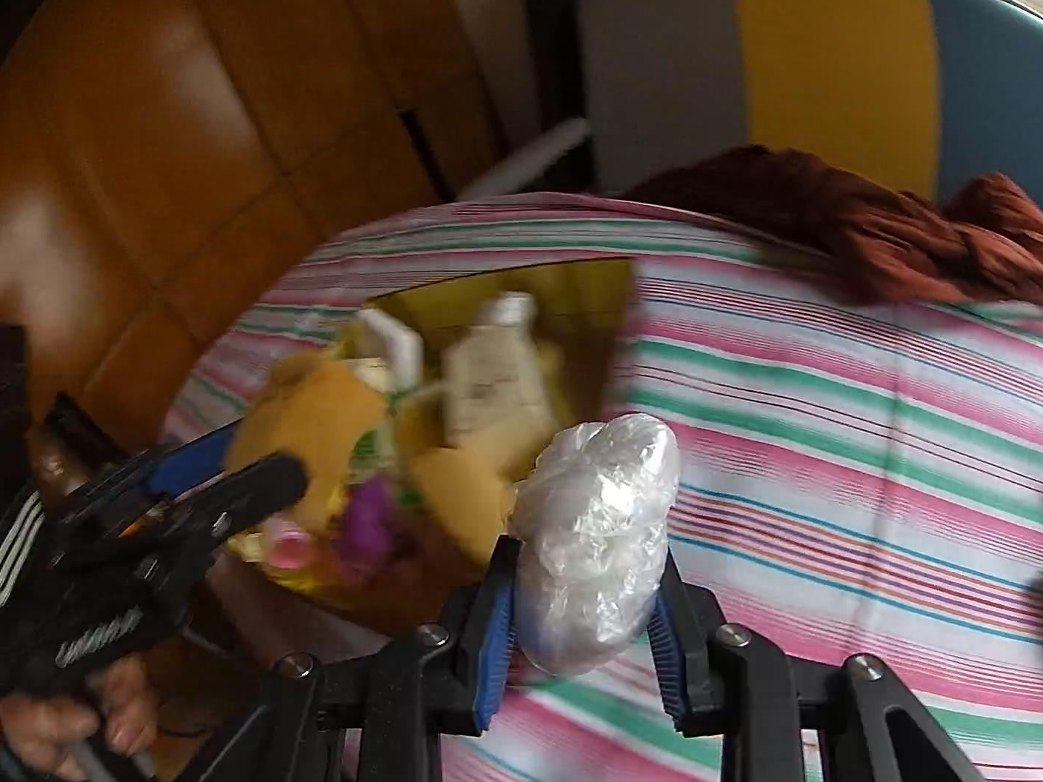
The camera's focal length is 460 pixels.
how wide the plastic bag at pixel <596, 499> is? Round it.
0.04m

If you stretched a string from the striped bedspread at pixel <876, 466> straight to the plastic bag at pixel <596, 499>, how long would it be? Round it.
0.21m

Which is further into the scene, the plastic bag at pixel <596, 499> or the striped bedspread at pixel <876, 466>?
the striped bedspread

